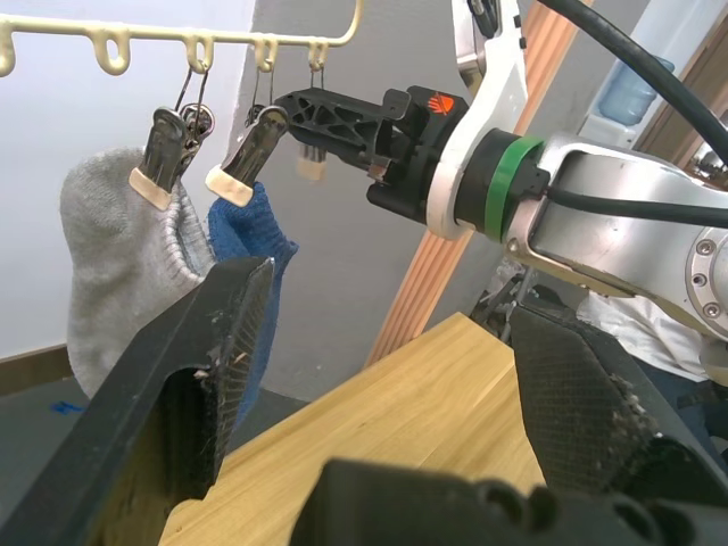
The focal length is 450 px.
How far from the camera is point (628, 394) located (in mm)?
65

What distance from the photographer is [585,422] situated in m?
0.07

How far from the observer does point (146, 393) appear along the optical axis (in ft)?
0.19

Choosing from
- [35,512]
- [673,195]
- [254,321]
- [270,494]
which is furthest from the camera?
[270,494]

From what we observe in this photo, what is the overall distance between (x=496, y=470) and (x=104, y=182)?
368 mm

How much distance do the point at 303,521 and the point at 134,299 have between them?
208 millimetres

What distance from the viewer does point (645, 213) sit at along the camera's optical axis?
6.21 inches

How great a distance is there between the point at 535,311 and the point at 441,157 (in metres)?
0.10

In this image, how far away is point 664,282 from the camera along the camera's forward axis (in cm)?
17.3

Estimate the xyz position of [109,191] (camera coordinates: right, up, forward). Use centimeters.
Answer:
(-11.4, 3.6, 19.6)

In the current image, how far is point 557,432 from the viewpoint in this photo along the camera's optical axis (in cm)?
7.9

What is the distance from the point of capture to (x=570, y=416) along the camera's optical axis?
3.00 inches

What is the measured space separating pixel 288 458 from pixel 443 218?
264 mm

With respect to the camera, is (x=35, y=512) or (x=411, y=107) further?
(x=411, y=107)

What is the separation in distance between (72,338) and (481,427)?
34.6 cm

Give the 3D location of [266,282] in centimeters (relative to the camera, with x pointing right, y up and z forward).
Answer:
(-2.0, -0.2, 9.2)

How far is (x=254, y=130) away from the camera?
18.4cm

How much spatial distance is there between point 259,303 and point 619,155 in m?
0.15

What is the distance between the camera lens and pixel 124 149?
0.19 m

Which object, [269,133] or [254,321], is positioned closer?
[254,321]

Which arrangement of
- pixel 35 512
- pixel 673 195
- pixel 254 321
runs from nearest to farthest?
1. pixel 35 512
2. pixel 254 321
3. pixel 673 195

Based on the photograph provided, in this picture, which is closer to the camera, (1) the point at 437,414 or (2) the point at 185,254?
(2) the point at 185,254

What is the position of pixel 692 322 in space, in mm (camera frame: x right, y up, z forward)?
(131, -20, 179)
